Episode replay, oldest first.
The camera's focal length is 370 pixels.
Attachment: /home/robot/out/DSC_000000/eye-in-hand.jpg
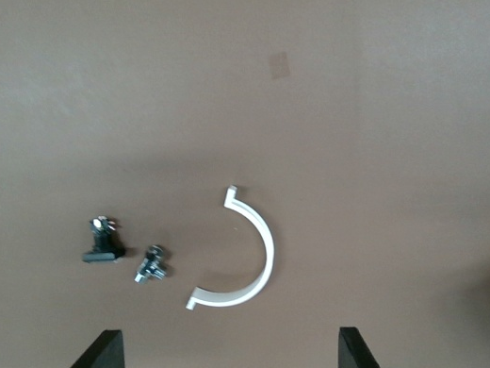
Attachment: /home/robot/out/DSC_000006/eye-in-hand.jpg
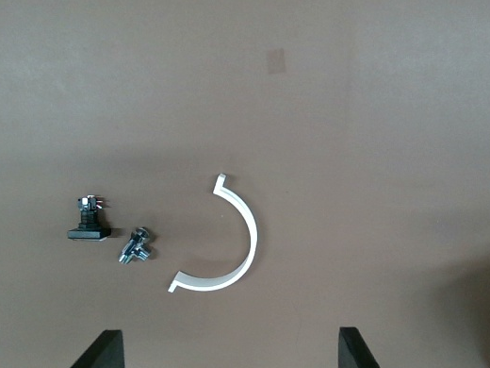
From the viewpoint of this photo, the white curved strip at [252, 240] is 527 mm away.
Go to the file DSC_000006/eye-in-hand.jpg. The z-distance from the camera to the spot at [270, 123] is 500 mm.
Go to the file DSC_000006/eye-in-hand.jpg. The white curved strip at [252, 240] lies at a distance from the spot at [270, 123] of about 168 mm.
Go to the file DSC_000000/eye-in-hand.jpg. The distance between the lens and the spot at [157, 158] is 510 mm.
